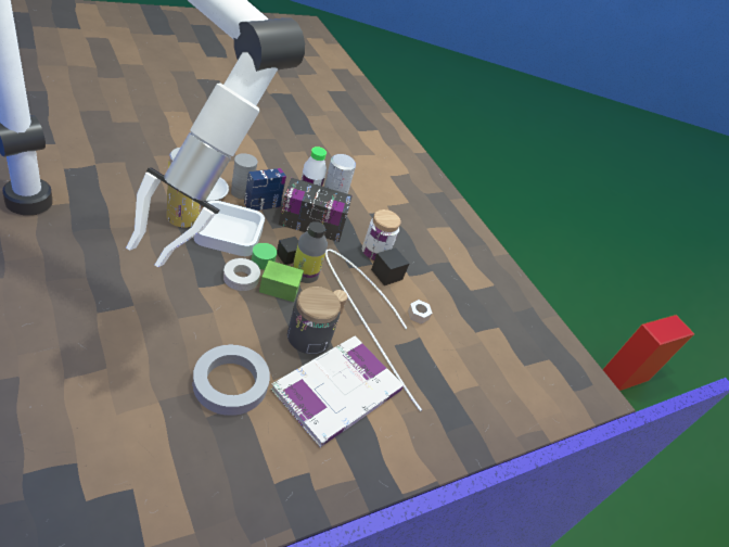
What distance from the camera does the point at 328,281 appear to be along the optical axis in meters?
1.162

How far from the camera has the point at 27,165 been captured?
1036mm

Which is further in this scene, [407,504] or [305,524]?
[305,524]

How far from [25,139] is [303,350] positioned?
57.4 cm

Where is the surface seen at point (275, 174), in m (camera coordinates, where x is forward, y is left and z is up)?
(1.222, 0.182, 0.202)

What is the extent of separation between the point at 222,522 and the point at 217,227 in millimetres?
583

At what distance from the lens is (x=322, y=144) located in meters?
1.495

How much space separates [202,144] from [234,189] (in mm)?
548

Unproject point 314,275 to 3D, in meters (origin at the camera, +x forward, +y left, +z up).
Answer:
(1.134, 0.095, -0.003)

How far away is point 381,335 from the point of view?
1097 millimetres

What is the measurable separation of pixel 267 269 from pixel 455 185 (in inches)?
76.44

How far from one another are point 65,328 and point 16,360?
3.29 inches

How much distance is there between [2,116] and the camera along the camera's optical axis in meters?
0.968

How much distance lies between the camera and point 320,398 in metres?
0.952

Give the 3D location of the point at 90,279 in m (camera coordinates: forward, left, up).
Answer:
(1.025, 0.464, -0.010)

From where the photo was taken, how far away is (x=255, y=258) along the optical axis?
3.698ft

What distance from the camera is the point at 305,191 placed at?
121.4 cm

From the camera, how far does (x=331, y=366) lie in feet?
3.288

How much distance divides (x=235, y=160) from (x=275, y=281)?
30.3cm
